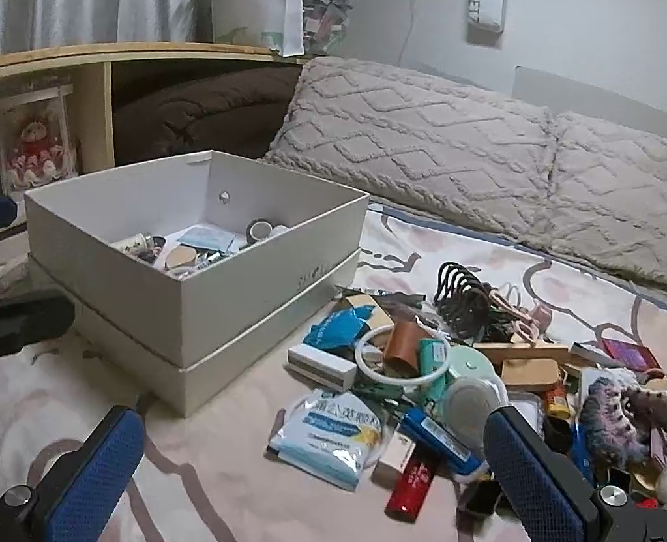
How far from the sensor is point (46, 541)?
0.158ft

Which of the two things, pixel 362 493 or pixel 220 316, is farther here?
pixel 220 316

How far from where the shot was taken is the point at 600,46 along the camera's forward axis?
0.932 meters

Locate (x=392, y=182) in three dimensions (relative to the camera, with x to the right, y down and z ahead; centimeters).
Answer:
(12.7, -19.0, 84.4)

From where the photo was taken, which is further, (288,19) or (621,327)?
(288,19)

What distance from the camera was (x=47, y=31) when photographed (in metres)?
0.653

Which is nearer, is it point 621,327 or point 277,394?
point 277,394

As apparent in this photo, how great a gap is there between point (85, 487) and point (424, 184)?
32.67 inches

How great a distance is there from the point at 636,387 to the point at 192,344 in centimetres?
35.1

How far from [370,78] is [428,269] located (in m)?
0.592

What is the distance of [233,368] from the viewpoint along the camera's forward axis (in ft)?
1.036

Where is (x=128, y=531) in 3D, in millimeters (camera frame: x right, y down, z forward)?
(-120, 152, 178)

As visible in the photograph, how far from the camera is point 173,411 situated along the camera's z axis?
0.277 metres

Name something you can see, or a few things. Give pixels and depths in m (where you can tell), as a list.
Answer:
- box [248,295]: 0.303 m
- single white ring [397,361]

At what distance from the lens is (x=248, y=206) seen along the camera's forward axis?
1.858 ft

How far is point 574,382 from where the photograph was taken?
321 mm

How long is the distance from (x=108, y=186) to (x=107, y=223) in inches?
1.86

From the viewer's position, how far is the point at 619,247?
68.0cm
